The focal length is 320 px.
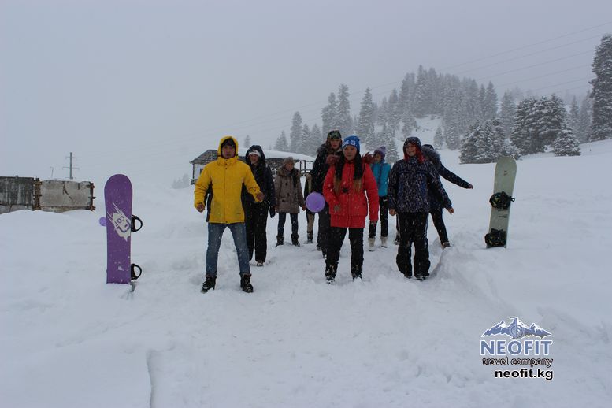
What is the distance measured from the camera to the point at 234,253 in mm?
6566

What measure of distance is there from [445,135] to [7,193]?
7735 centimetres

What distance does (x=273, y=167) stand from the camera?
149ft

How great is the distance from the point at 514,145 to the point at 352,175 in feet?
161

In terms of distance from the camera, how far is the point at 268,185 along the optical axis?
6121mm

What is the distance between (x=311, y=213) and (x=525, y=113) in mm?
46967

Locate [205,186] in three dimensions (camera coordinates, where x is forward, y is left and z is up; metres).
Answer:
(4.67, 1.47, 0.26)

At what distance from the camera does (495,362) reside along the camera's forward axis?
2658 mm

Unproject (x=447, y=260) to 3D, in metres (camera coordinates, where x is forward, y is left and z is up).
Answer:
(4.97, -2.20, -0.87)

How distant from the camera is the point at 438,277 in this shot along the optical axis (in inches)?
189

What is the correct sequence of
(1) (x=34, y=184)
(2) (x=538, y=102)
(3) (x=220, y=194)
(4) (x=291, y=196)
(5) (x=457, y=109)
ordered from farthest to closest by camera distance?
1. (5) (x=457, y=109)
2. (2) (x=538, y=102)
3. (1) (x=34, y=184)
4. (4) (x=291, y=196)
5. (3) (x=220, y=194)

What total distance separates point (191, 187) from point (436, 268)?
97.9 ft

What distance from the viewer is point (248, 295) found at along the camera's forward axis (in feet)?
15.0

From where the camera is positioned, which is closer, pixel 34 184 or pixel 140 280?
pixel 140 280

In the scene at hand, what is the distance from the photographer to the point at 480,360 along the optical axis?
106 inches

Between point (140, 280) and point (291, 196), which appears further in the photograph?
point (291, 196)

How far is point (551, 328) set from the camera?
9.71ft

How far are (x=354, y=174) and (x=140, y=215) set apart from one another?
14.4m

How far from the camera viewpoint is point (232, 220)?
4.66m

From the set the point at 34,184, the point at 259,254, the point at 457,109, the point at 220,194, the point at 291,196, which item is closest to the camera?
the point at 220,194

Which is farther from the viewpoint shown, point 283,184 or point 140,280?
point 283,184

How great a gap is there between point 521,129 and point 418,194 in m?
47.8

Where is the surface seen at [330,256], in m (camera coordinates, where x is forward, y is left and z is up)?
(4.88, -0.37, -0.80)
